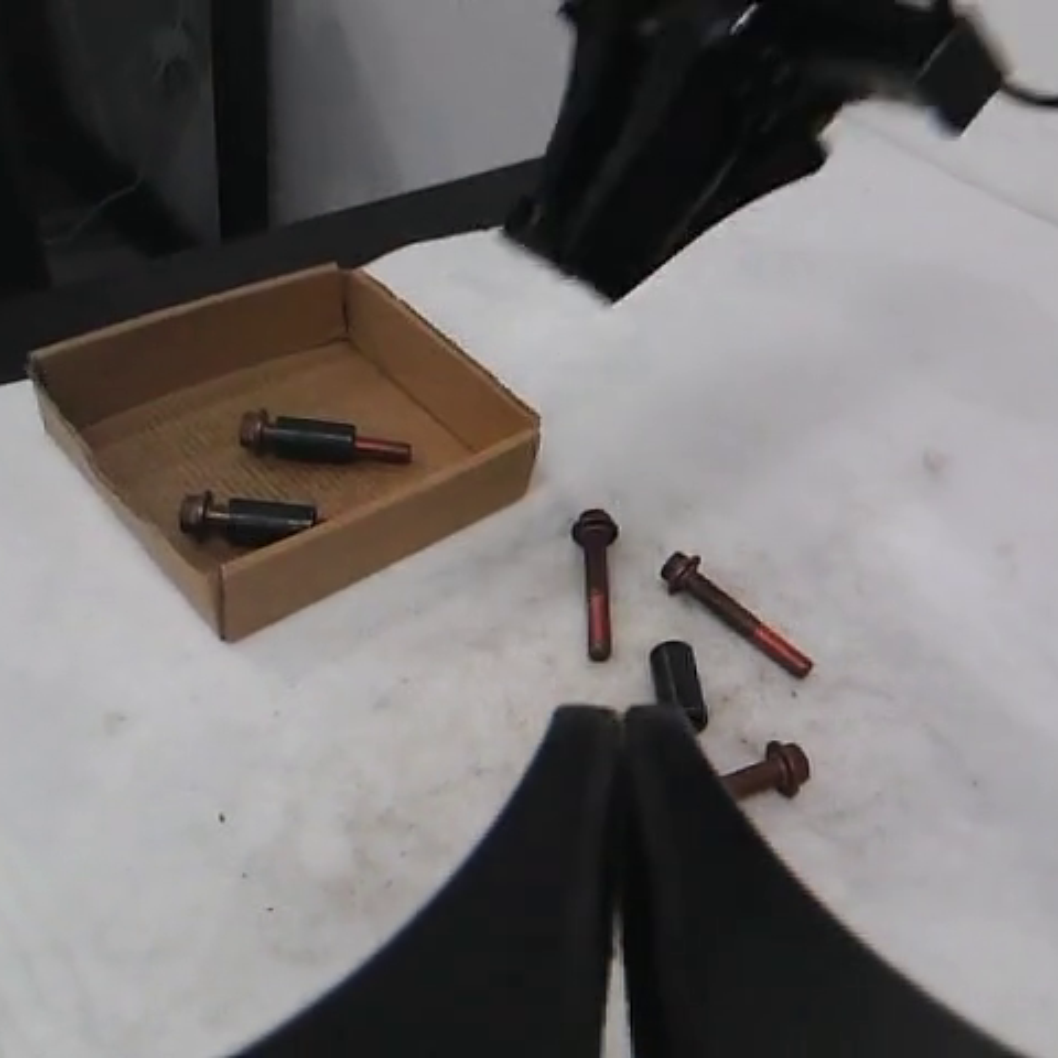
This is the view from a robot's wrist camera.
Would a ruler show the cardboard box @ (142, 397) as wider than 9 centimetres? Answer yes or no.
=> Yes
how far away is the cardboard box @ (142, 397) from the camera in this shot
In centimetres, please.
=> Roughly 50.1 centimetres
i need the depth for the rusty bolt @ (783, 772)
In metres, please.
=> Roughly 0.395 metres
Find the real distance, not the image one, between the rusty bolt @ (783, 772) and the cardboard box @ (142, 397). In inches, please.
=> Roughly 12.9 inches
